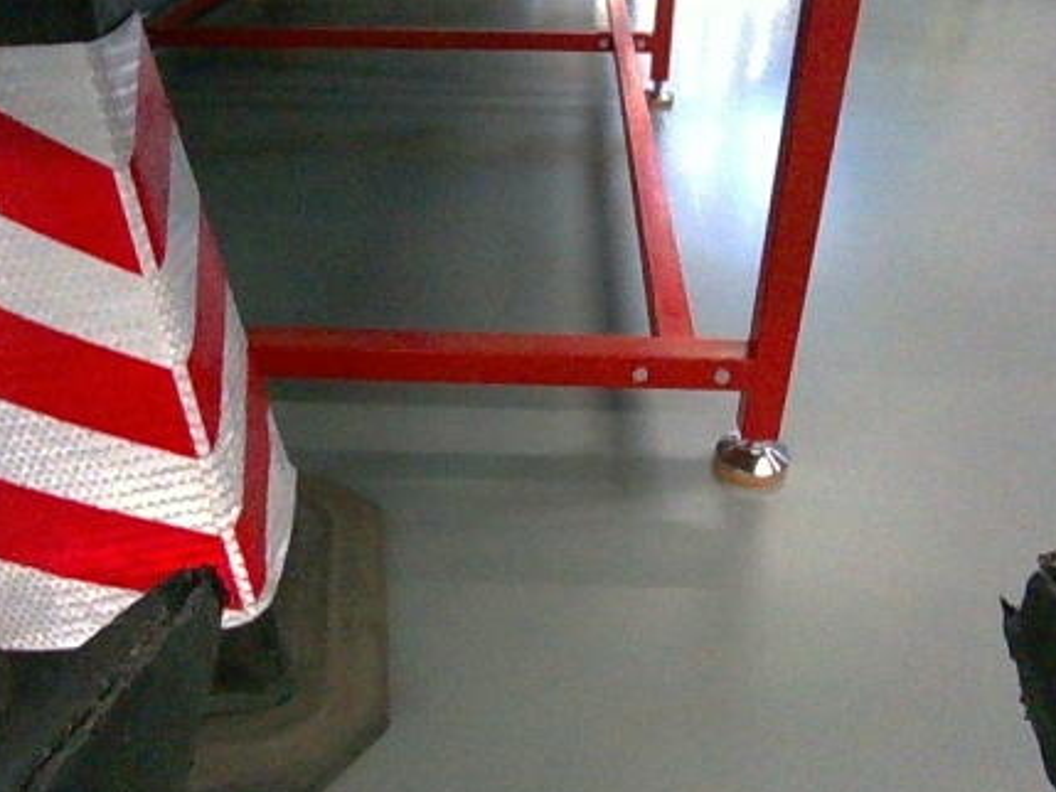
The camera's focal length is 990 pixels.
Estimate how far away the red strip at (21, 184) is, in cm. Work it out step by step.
Real size ~ 5.3 cm
Endpoints: (4, 215), (46, 139)
Apparent size = sqrt((46 - 4)**2 + (215 - 139)**2) = 87 px
Depth = focal length * real size / apparent size = 990 * 5.3 / 87 = 60.3 cm
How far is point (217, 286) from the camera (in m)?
0.73
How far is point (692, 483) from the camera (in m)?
1.04
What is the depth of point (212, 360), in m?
0.69
